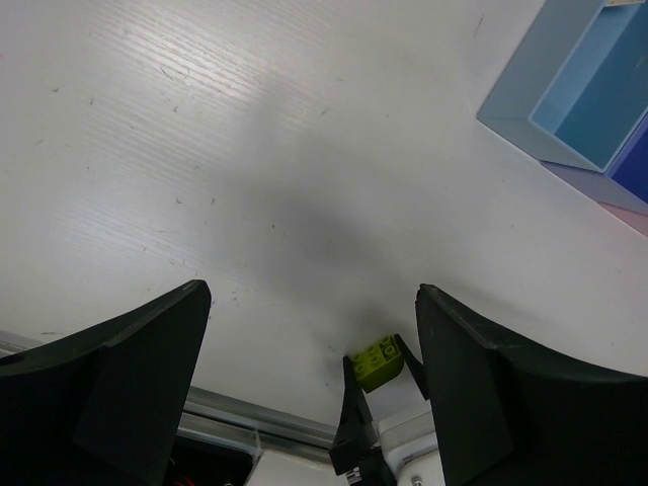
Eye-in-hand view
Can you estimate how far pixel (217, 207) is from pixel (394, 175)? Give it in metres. approximately 0.145 m
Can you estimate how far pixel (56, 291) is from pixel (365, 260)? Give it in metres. approximately 0.256 m
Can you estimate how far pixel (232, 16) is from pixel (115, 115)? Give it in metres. approximately 0.109 m
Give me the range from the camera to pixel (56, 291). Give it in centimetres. approximately 32.0 cm
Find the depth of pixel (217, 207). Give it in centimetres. approximately 31.5 cm
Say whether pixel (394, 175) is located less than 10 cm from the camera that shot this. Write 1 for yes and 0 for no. 0
